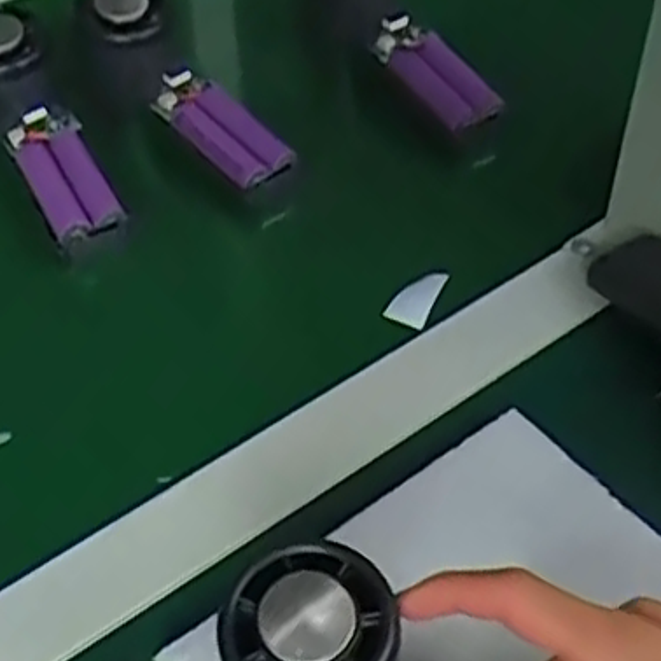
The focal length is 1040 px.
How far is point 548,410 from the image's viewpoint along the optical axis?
42.9 cm

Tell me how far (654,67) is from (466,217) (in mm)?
154

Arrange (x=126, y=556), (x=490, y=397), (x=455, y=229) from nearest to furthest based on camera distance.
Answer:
(x=126, y=556) < (x=490, y=397) < (x=455, y=229)

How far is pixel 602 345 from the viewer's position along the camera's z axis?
45.8 cm

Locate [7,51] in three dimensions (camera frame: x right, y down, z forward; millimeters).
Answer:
(-172, -148, 561)

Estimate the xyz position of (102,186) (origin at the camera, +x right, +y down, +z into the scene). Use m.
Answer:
(-0.115, -0.073, 0.527)

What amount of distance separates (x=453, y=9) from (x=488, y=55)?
0.156 feet

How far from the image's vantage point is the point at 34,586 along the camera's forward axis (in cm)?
38.9

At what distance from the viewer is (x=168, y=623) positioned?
0.38 m

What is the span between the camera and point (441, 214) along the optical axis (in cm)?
58.4

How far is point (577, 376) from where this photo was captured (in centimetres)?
44.6

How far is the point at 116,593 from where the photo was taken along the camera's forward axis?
39.0cm

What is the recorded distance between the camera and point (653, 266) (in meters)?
0.48

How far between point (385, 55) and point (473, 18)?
25.7 centimetres

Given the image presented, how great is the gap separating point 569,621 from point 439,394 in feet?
0.61

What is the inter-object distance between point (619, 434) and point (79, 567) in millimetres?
223

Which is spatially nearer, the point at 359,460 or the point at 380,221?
the point at 359,460

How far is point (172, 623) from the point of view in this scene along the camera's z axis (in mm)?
378

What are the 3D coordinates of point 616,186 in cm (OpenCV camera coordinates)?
(13.4, -6.8, 49.6)

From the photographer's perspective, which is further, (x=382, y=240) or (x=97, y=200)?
(x=382, y=240)

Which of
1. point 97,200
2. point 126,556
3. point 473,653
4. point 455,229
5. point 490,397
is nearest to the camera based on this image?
point 473,653

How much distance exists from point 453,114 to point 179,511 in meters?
0.28

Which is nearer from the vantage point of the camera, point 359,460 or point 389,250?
point 359,460
